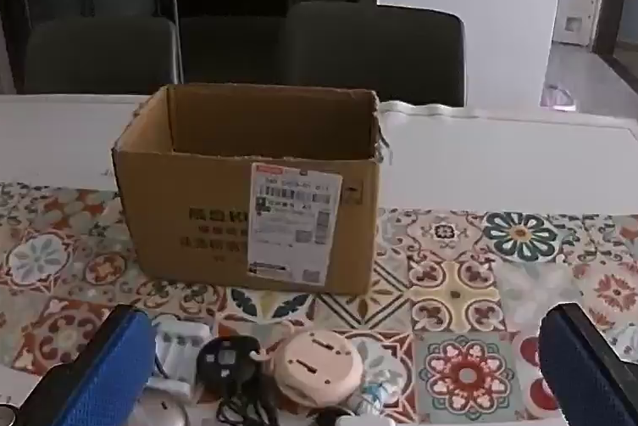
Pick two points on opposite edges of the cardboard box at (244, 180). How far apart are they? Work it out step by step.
Actual size ≈ 20.6 cm
Edges: (239, 285), (250, 86)
Size in pixels = √((250 − 239)² + (285 − 86)²) = 199 px
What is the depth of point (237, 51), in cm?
329.7
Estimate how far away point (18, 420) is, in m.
0.070
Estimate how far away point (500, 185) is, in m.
0.677
